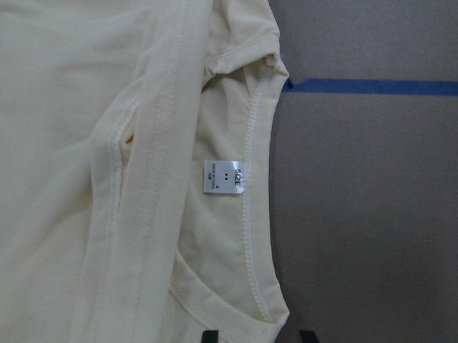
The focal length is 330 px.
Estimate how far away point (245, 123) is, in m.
0.211
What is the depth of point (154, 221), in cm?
19.3
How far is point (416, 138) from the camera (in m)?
0.205
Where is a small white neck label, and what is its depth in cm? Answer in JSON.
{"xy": [223, 175], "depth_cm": 20.4}
